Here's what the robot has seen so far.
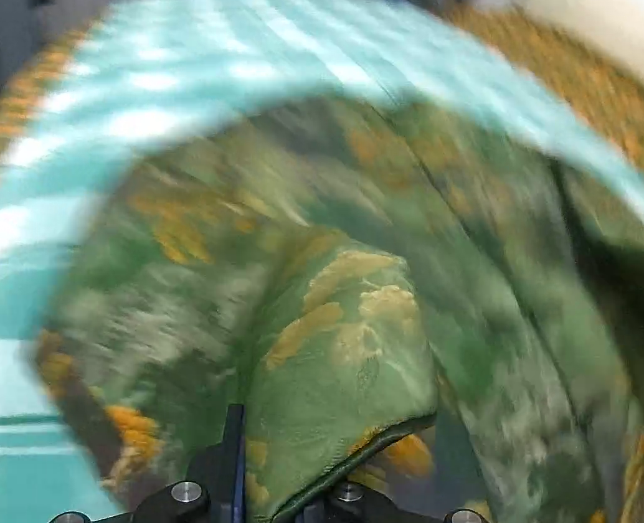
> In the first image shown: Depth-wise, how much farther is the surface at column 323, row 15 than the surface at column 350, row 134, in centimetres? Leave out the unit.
63.4
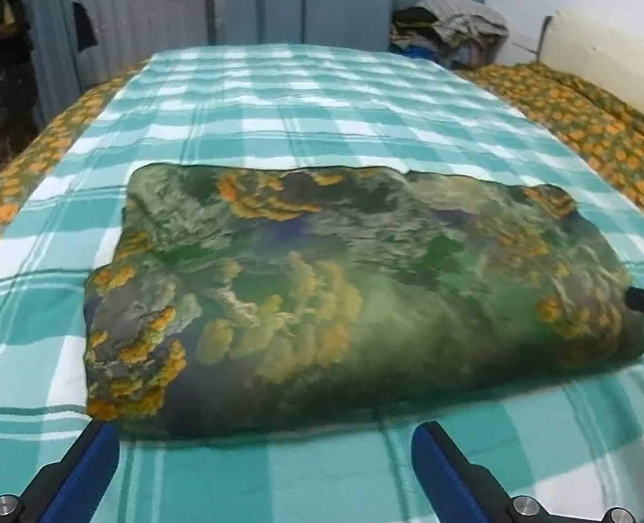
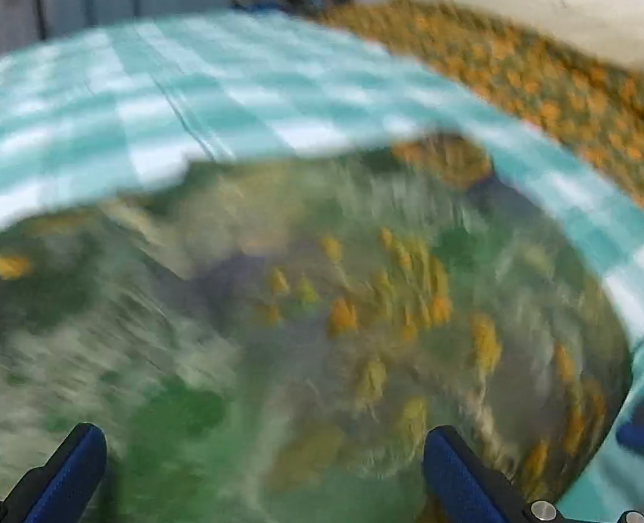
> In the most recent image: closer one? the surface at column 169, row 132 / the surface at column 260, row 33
surface at column 169, row 132
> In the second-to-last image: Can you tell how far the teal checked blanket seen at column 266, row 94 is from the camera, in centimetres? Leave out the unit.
86.9
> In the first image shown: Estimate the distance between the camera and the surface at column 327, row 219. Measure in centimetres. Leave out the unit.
33.5
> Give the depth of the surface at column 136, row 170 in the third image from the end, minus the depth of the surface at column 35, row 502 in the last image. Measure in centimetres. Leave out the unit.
33.3
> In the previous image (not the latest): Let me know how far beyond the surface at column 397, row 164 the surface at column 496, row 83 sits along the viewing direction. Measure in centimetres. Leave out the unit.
76.8
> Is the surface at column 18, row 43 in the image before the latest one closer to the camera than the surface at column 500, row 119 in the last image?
no
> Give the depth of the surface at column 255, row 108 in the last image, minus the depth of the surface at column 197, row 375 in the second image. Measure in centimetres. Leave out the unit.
27.6
